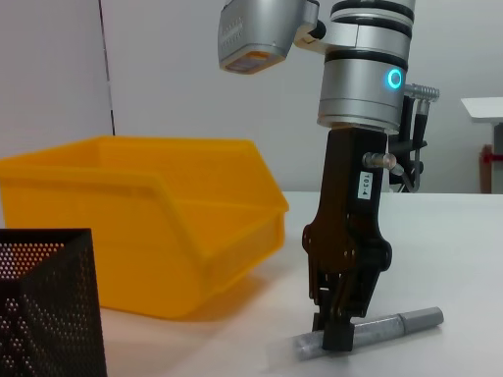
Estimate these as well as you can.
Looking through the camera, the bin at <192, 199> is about 22.5 inches away.
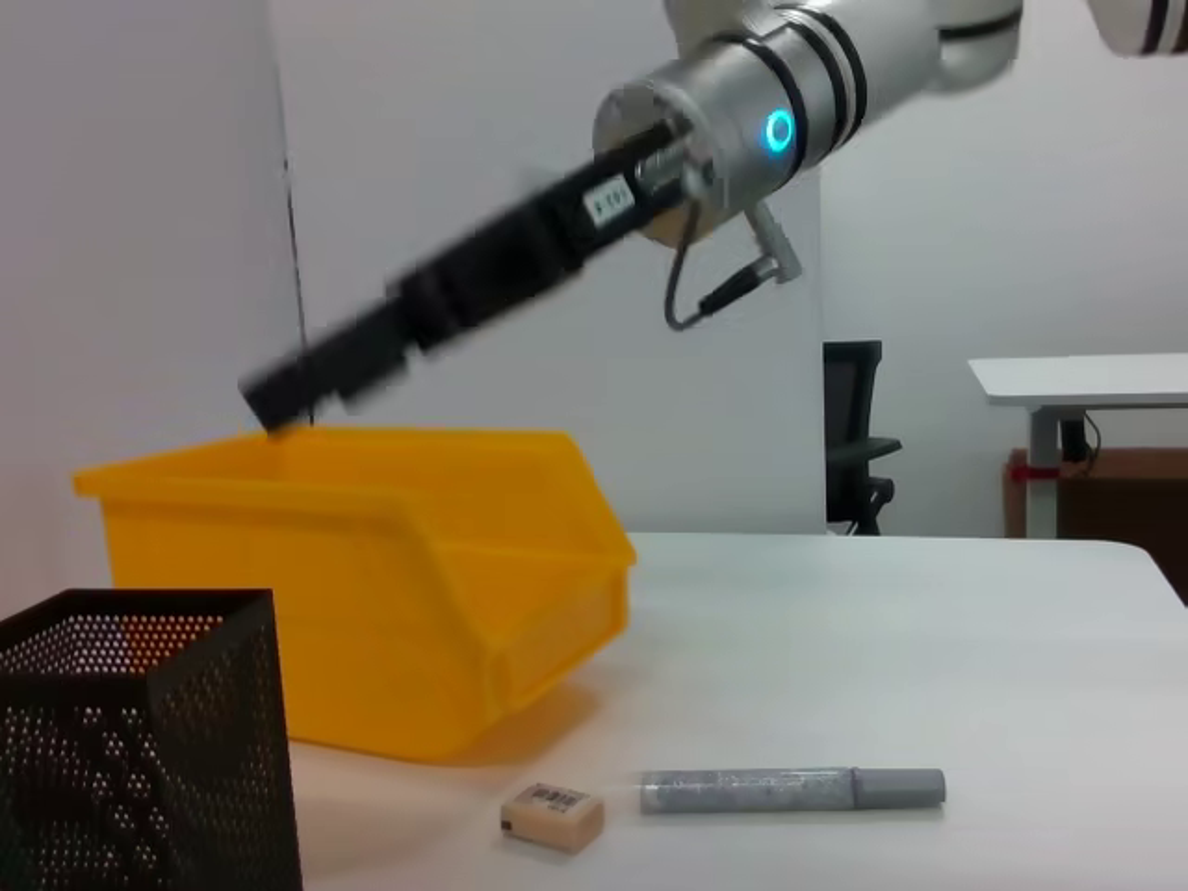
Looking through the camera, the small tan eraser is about 15.7 inches away.
